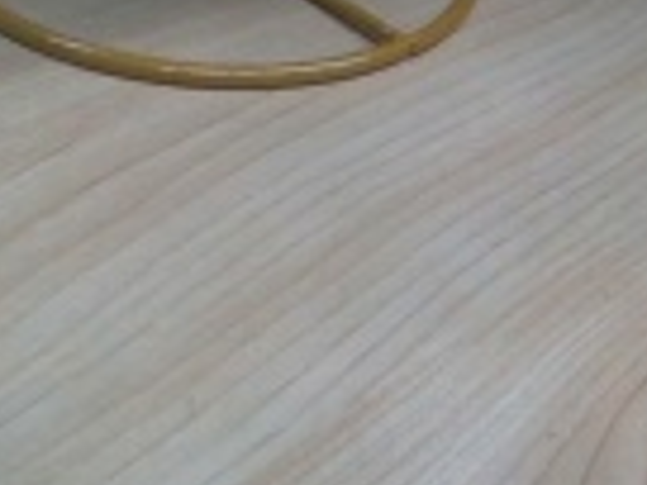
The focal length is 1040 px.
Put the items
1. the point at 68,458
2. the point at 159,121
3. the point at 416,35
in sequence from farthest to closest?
the point at 416,35, the point at 159,121, the point at 68,458

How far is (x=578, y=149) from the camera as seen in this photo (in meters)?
0.242

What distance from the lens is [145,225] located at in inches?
8.02

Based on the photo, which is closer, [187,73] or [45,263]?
[45,263]

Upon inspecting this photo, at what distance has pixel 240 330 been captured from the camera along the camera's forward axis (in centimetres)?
18.7

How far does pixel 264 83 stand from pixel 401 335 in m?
0.081

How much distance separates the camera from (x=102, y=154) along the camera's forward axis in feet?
0.716

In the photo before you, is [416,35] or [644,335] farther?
[416,35]

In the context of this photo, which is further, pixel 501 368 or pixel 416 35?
pixel 416 35

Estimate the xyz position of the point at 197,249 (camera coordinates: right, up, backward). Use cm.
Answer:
(-2.5, -0.1, -20.1)

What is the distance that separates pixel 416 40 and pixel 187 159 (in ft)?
0.250

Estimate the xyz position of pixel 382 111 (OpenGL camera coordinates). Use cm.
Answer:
(1.4, 3.1, -24.4)

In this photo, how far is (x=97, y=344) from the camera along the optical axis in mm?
180

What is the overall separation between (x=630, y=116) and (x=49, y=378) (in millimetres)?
156

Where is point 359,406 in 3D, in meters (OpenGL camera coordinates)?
(0.006, -0.027, -0.178)

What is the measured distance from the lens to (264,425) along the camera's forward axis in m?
0.173

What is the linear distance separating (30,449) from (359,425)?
5.3 centimetres

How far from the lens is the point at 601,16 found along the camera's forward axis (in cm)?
29.4

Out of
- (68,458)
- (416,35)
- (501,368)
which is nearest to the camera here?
(68,458)

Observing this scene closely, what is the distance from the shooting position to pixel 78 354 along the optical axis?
178 millimetres

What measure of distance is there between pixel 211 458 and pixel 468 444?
0.139ft

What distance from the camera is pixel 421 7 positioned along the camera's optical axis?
0.928 feet

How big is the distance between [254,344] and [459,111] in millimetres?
92
